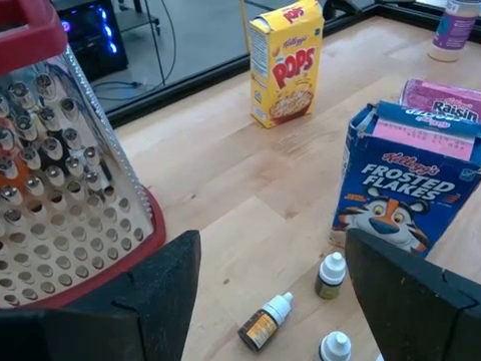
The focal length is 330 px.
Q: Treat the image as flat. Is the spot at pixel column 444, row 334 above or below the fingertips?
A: below
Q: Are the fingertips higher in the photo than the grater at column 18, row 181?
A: no
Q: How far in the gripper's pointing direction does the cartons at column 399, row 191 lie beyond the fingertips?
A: 10.2 cm
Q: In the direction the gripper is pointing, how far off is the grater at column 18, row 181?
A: 7.9 cm
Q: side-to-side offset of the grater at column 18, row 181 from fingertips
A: left: 14.0 cm
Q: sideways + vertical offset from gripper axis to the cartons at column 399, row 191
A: right: 9.3 cm / down: 2.2 cm
